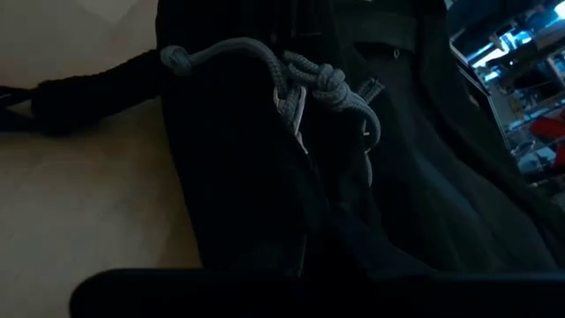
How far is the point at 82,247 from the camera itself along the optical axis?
0.453 feet

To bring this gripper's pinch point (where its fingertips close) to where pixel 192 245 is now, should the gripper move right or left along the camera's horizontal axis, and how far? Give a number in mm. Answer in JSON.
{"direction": "left", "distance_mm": 65}

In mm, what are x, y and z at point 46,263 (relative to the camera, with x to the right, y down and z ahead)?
(-108, 47, 128)

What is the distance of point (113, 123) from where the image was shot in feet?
0.567

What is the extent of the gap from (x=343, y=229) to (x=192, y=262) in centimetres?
11.7

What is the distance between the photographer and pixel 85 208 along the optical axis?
0.479 feet

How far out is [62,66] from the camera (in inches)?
6.74

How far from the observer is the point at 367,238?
0.072 m

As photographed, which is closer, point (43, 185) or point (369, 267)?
point (369, 267)

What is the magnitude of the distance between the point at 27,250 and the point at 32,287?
0.016 meters

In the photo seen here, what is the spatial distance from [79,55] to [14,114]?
0.185 ft

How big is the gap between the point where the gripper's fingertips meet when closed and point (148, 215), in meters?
0.103

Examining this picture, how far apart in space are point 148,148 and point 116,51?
7.6cm

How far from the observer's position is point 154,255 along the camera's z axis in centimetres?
15.4

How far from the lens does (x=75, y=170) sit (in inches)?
5.95

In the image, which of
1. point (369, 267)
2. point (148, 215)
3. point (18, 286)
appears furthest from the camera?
point (148, 215)

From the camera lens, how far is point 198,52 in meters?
0.145

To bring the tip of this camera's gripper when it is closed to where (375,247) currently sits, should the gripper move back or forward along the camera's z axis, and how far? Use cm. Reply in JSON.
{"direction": "back", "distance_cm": 4.2}

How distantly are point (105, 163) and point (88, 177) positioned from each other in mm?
11

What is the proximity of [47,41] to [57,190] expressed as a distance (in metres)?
0.097

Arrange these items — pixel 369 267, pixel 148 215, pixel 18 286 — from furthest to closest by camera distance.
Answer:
pixel 148 215 → pixel 18 286 → pixel 369 267

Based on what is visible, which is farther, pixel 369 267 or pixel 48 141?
pixel 48 141

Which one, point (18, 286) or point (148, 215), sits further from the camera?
point (148, 215)

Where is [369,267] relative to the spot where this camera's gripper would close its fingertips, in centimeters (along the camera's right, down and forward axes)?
(0.7, 0.3, -5.1)

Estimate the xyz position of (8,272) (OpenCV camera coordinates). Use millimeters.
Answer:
(-117, 47, 121)

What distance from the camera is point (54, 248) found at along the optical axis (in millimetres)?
132

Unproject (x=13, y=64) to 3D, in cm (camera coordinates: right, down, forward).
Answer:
(-15.0, -5.3, 15.7)
